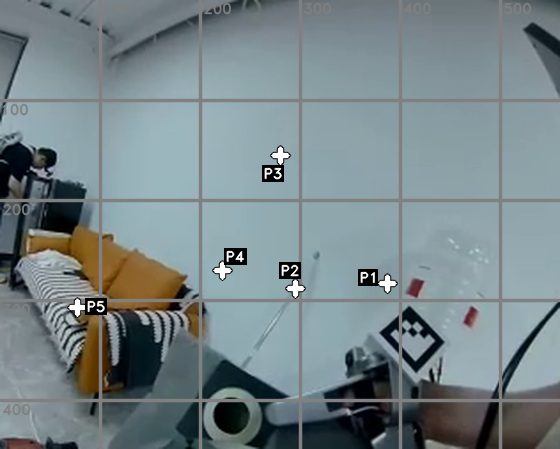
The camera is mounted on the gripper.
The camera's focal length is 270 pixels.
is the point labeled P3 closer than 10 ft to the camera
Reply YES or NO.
YES.

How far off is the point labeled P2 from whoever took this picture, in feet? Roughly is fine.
About 4 ft.

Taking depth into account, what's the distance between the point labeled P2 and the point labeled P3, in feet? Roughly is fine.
About 2 ft.

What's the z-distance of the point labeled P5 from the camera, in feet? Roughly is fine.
About 4 ft.

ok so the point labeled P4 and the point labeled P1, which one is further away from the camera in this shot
The point labeled P4.

